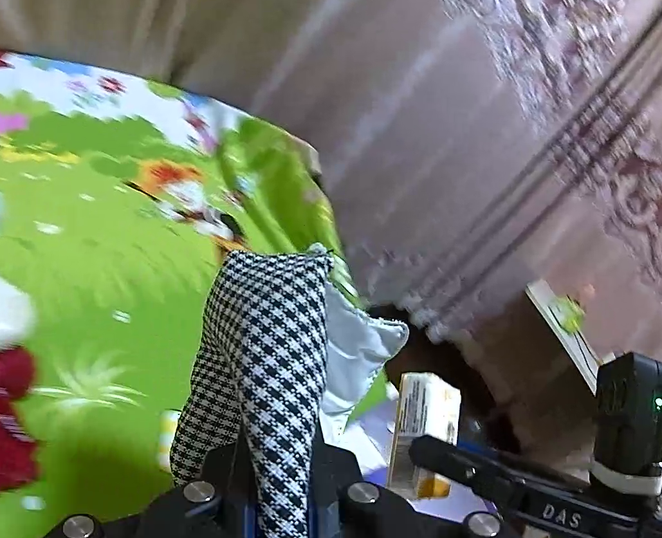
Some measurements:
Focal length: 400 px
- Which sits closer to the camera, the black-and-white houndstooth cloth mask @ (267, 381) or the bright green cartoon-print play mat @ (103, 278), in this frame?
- The black-and-white houndstooth cloth mask is in front.
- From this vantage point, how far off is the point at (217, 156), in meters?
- Maybe 0.607 meters.
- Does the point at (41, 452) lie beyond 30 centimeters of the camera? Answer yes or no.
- No
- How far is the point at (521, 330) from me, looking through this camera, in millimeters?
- About 1800 millimeters.
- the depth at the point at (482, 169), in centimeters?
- Its depth is about 111.8 centimeters.
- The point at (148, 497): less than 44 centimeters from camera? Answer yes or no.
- Yes
